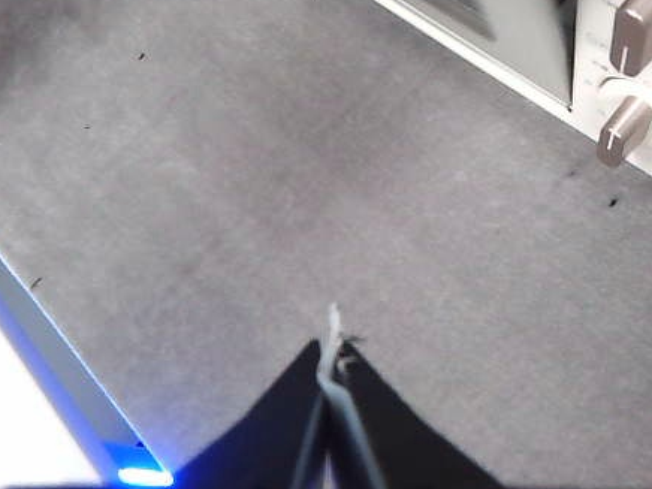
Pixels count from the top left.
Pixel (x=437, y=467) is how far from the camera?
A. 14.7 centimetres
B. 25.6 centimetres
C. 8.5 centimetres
C
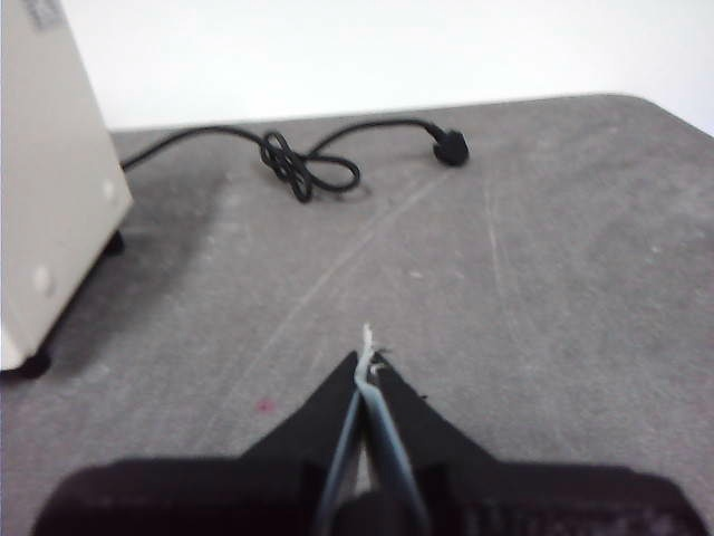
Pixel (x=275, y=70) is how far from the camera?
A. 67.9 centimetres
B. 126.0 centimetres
A
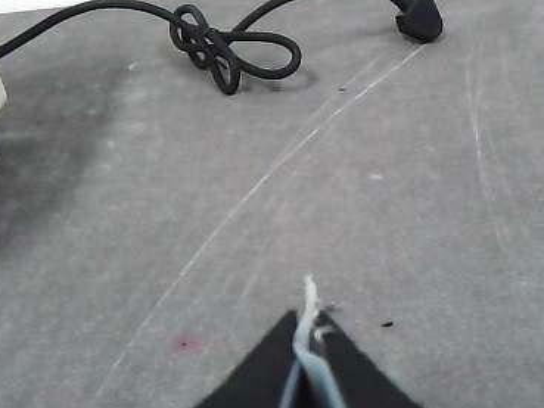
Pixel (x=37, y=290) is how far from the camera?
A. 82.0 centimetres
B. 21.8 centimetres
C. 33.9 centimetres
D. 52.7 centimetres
C
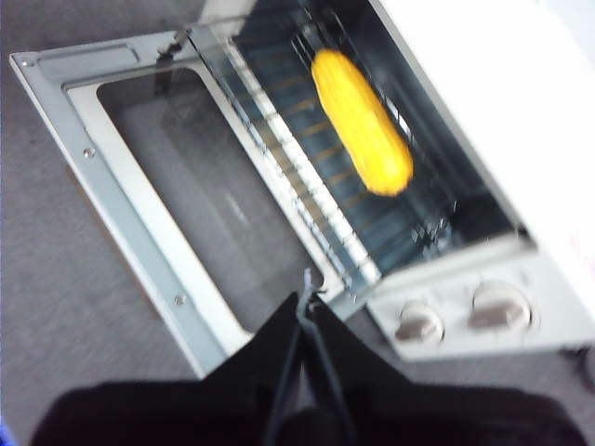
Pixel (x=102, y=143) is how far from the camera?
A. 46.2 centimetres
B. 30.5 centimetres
B
